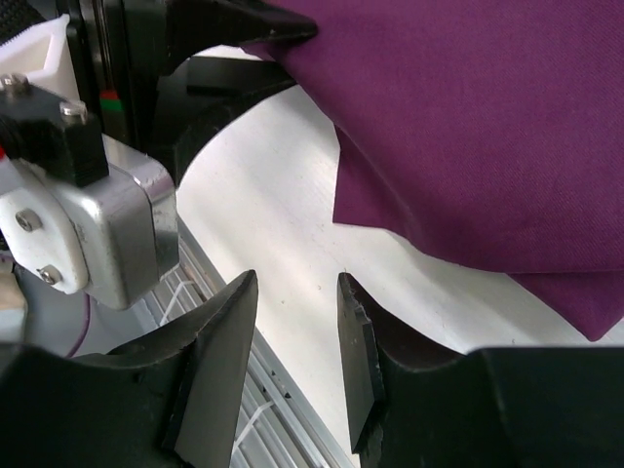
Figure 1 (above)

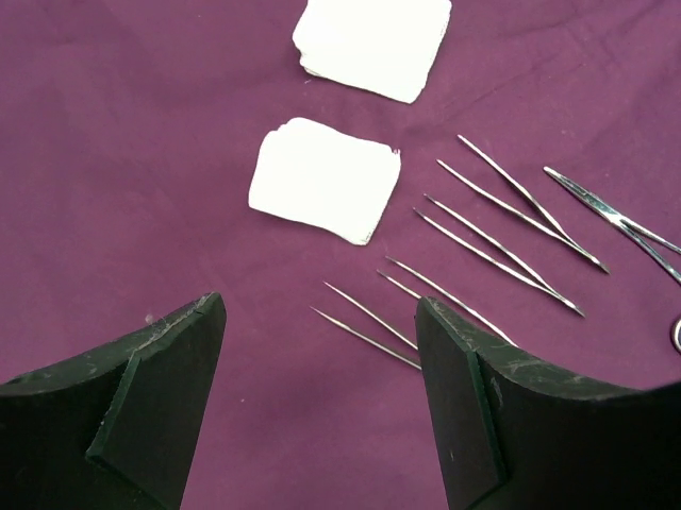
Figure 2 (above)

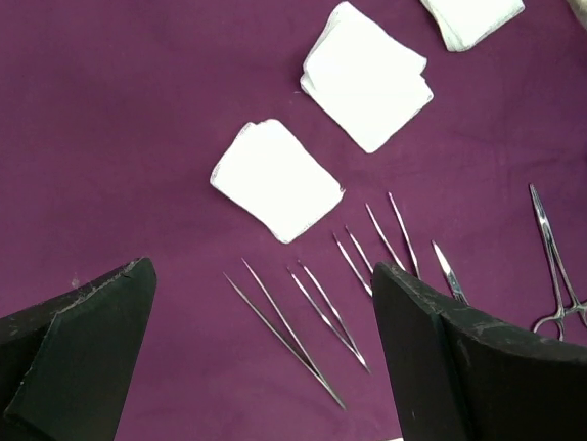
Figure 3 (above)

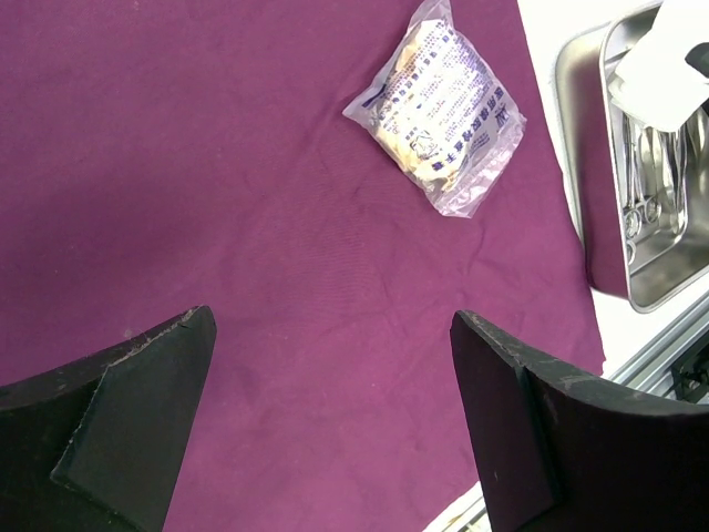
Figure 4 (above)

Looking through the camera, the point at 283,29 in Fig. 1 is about 183 millimetres away.
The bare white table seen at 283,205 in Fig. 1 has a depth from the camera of 294 millimetres.
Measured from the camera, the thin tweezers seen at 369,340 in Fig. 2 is 225 millimetres away.
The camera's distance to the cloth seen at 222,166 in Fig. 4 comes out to 245 millimetres.
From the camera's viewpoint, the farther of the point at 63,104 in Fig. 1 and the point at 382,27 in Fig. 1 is the point at 382,27 in Fig. 1.
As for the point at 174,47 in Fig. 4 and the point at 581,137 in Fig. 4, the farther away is the point at 581,137 in Fig. 4.
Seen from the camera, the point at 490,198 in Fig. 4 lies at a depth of 327 millimetres.
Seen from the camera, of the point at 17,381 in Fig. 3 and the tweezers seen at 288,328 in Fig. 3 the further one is the tweezers seen at 288,328 in Fig. 3.
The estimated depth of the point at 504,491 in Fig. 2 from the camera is 76 millimetres.
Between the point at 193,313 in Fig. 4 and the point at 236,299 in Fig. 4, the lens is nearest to the point at 193,313 in Fig. 4.
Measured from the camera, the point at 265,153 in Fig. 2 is 225 millimetres away.
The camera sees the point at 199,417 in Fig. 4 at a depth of 269 millimetres.
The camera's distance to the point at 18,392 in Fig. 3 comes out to 71 millimetres.
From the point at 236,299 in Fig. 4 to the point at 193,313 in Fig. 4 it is 128 millimetres.
